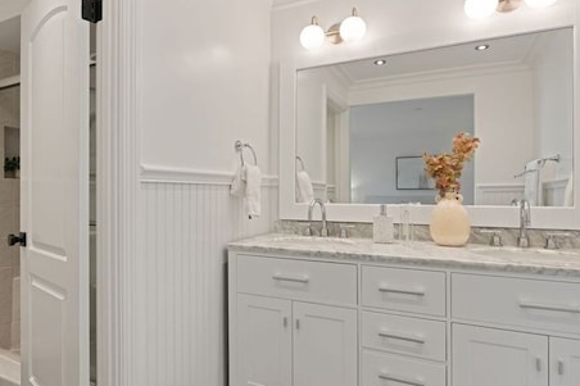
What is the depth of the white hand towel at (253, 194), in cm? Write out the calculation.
Edges: (254, 164), (252, 218)
Physical size: about 28.4 cm
Size in the image = sqrt((254 - 252)^2 + (218 - 164)^2) = 54 px
Focal length: about 390 px
Distance = focal length * physical size / size in the image = 390 * 28.4 / 54 = 205.1 cm
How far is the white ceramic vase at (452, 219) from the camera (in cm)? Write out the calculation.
Edges: (450, 192), (450, 246)
Physical size: about 26.7 cm
Size in the image = 246 - 192 = 54 px
Distance = focal length * physical size / size in the image = 390 * 26.7 / 54 = 192.8 cm
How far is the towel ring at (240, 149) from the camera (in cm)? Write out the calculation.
Edges: (238, 139), (254, 165)
Physical size: about 16.9 cm
Size in the image = sqrt((254 - 238)^2 + (165 - 139)^2) = 31 px
Distance = focal length * physical size / size in the image = 390 * 16.9 / 31 = 212.6 cm
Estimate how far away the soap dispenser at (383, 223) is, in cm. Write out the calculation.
Edges: (383, 204), (383, 243)
Physical size: about 21.0 cm
Size in the image = 243 - 204 = 39 px
Distance = focal length * physical size / size in the image = 390 * 21.0 / 39 = 210.0 cm
